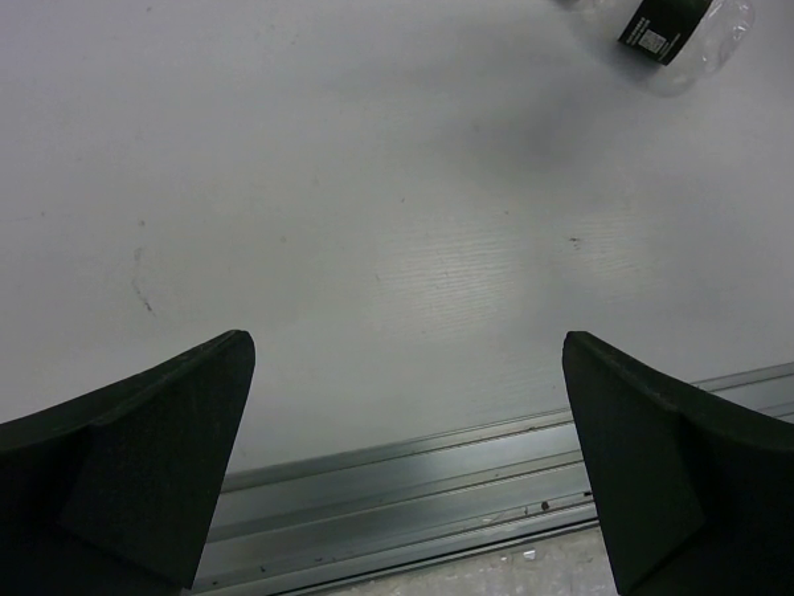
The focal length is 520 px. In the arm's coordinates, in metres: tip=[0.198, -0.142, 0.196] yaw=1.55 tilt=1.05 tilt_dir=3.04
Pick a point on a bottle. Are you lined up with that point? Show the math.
Bottle: at (668, 11)
Spot straight below the gripper: (380, 358)
Offset right in the image ≈ 0.191 m
Offset up in the image ≈ 0.231 m
Image right, in the arm's axes = (cos(yaw), sin(yaw)) = (cos(1.55), sin(1.55)) = (0.021, 1.000)
Image up, in the arm's axes = (-sin(yaw), cos(yaw)) = (-1.000, 0.021)
Move = offset right · image right + offset up · image up = 0.191 · (0.021, 1.000) + 0.231 · (-1.000, 0.021) = (-0.227, 0.196) m
Goal = tip + move = (0.198, -0.142) + (-0.227, 0.196) = (-0.029, 0.054) m
Distance to move = √((-0.227)² + 0.196²) = 0.300 m
Lined up (within 0.02 m)? 0.300 ≥ 0.02, so no
